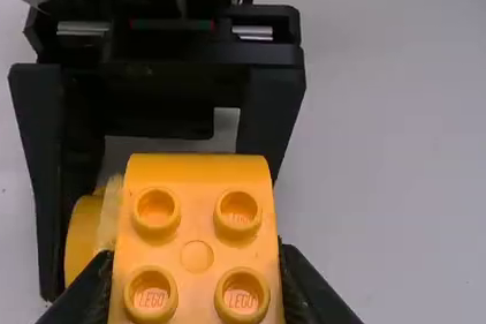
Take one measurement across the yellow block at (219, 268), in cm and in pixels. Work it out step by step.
Physical size ≈ 3.0 cm
Opposite edges: (113, 268), (278, 268)
Size in pixels = 278 − 113 = 165 px
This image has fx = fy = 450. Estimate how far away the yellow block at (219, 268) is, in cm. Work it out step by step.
Distance = focal length × physical size / size in pixels = 450 × 3.0 / 165 = 8.2 cm
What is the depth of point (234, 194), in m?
0.09
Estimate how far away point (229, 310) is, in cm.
7.5
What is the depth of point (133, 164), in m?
0.10
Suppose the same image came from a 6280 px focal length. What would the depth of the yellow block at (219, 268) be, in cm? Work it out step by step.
Distance = focal length × physical size / size in pixels = 6280 × 3.0 / 165 = 114.2 cm
